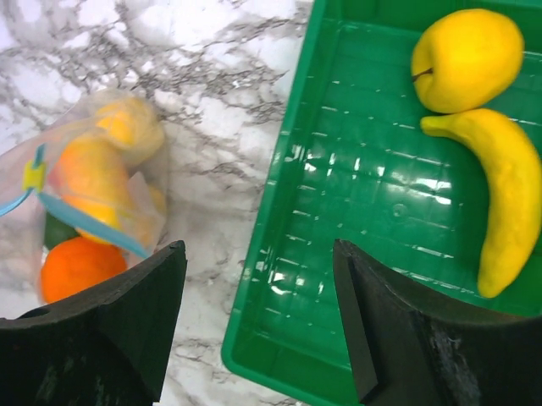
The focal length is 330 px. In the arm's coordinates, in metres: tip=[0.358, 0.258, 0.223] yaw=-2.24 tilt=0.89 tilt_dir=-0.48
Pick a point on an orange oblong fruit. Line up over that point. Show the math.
Orange oblong fruit: pixel (80, 262)
Where the gripper would land: (314, 222)
Error right in the picture ≈ -0.195 m
Error up in the picture ≈ -0.029 m
Picture right, in the arm's axes = (cos(yaw), sin(yaw)) = (cos(-2.24), sin(-2.24)) = (-0.620, -0.784)
Picture up, in the arm's axes = (-sin(yaw), cos(yaw)) = (0.784, -0.620)
Move = error right × picture right + error up × picture up = -0.195 × (-0.620, -0.784) + (-0.029) × (0.784, -0.620) = (0.098, 0.171) m
Goal = tip + move = (0.358, 0.258) + (0.098, 0.171) = (0.456, 0.429) m
Length of the move = √(0.098² + 0.171²) = 0.197 m
Lined up already (within 0.02 m)? 0.197 ≥ 0.02, so no
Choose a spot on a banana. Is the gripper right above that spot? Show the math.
Banana: pixel (506, 154)
Where the gripper would land: (314, 222)
Error right in the picture ≈ 0.153 m
Error up in the picture ≈ 0.055 m
Picture right, in the arm's axes = (cos(yaw), sin(yaw)) = (cos(-2.24), sin(-2.24)) = (-0.620, -0.784)
Picture up, in the arm's axes = (-sin(yaw), cos(yaw)) = (0.784, -0.620)
Move = error right × picture right + error up × picture up = 0.153 × (-0.620, -0.784) + 0.055 × (0.784, -0.620) = (-0.052, -0.154) m
Goal = tip + move = (0.358, 0.258) + (-0.052, -0.154) = (0.306, 0.104) m
Length of the move = √((-0.052)² + (-0.154)²) = 0.163 m
Lined up (within 0.02 m)? 0.163 ≥ 0.02, so no
